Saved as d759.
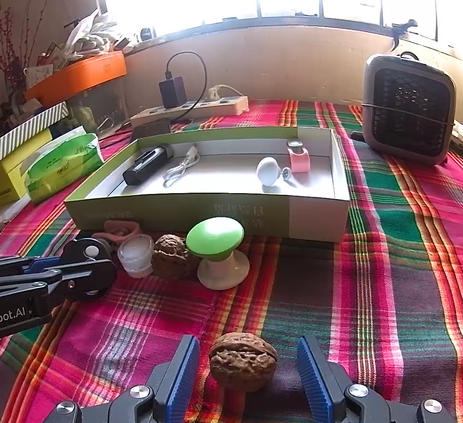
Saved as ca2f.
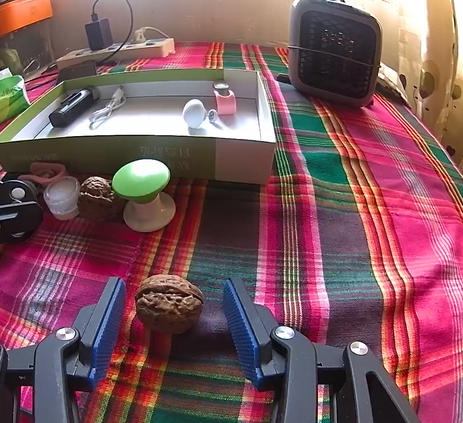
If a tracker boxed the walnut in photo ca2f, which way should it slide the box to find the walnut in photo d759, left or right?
Right

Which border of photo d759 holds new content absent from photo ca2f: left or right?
Left

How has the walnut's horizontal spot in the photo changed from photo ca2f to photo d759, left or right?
Right

